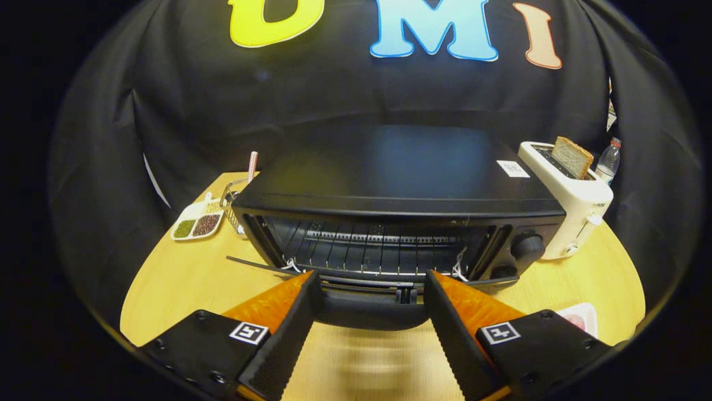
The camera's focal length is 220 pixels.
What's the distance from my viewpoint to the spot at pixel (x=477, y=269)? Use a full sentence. Looking through the camera, the spot at pixel (x=477, y=269) is about 21.3 centimeters away.
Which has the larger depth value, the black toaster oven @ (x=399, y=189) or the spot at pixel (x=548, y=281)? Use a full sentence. Comparing the spot at pixel (x=548, y=281) and the black toaster oven @ (x=399, y=189), the more distant object is the spot at pixel (x=548, y=281).
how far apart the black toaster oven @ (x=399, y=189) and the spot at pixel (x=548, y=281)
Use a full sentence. In the real scene, the black toaster oven @ (x=399, y=189) and the spot at pixel (x=548, y=281) are separated by 33.4 centimeters, point to point.
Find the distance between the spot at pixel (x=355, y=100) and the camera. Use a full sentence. Relative to the camera, the spot at pixel (x=355, y=100) sits at a depth of 50.1 centimeters.
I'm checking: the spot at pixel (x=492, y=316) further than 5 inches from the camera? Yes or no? no
